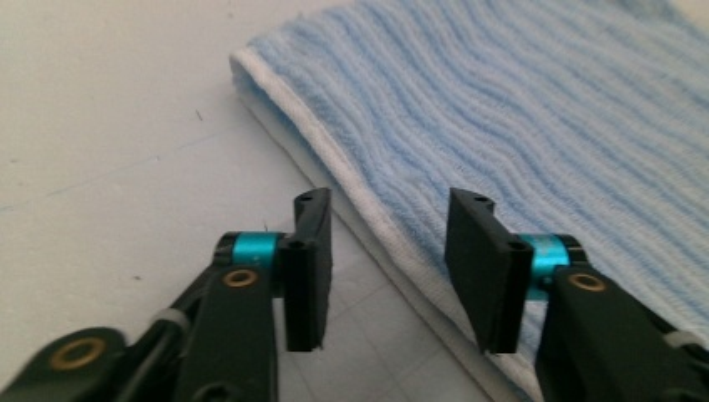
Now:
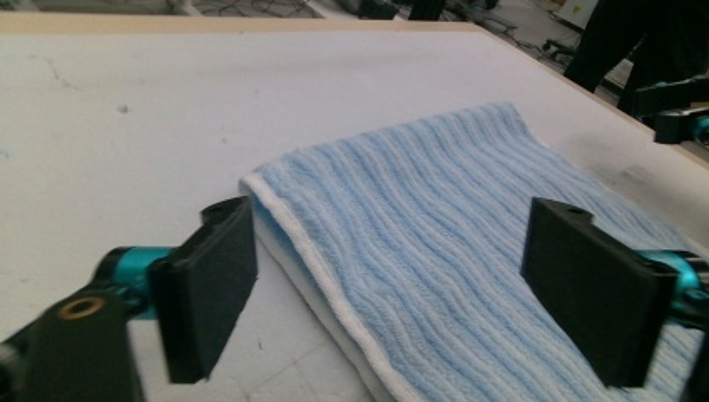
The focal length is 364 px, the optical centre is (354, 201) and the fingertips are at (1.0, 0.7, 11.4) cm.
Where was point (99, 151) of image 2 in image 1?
[92, 32]
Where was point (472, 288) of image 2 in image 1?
[531, 166]
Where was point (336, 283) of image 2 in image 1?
[354, 170]
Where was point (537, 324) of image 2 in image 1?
[616, 206]
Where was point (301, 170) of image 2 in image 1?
[305, 37]
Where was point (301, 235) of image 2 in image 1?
[306, 116]
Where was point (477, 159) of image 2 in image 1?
[533, 18]
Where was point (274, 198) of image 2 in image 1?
[271, 76]
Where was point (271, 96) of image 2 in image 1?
out of view
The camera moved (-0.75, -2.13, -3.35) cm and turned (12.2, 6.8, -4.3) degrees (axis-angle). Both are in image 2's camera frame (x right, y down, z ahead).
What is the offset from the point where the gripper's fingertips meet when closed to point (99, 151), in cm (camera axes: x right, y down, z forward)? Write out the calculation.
Same point in image 1: (92, 32)
Lens distortion: small
With the camera's turn undone = (92, 32) rotated by (-12.2, -6.8, 4.3) degrees = (57, 88)
Disparity in y = 88 - 151 = -63 px
Pixels from centre = 88 - 201 = -113 px
Depth = (focal length * move down - pixels from centre * move ahead) / disparity = (364 * (-2.13) - (-113) * (-3.35)) / (-63) = (-775.32 - 378.55) / (-63) = -1153.87 / (-63) = 18.3 cm
Right of the camera: about -13.0 cm
Down from the camera: about -2.5 cm
From the fingertips = (right, down, depth) - fingertips = (-13.0, -2.5, 18.3) - (1.0, 0.7, 11.4) = (-14.0, -3.2, 6.9) cm
If I closed now, would that point be between the fingertips? no
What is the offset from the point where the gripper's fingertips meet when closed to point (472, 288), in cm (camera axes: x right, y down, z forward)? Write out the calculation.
Same point in image 1: (531, 166)
Lens distortion: small
With the camera's turn undone = (531, 166) rotated by (-12.2, -6.8, 4.3) degrees = (480, 255)
Disparity in y = 255 - 288 = -33 px
Pixels from centre = 255 - 201 = 54 px
Depth = (focal length * move down - pixels from centre * move ahead) / disparity = (364 * (-2.13) - 54 * (-3.35)) / (-33) = (-775.32 - (-180.9)) / (-33) = -594.42 / (-33) = 18.0 cm
Right of the camera = (x - centre x) * depth / focal length = (472 - 354) * 18.0 / 364 = 5.8 cm
Down from the camera = (y - centre y) * depth / focal length = (288 - 201) * 18.0 / 364 = 4.3 cm
From the fingertips = (right, down, depth) - fingertips = (5.8, 4.3, 18.0) - (1.0, 0.7, 11.4) = (4.8, 3.6, 6.6) cm
If I closed now, would that point be between the fingertips? no
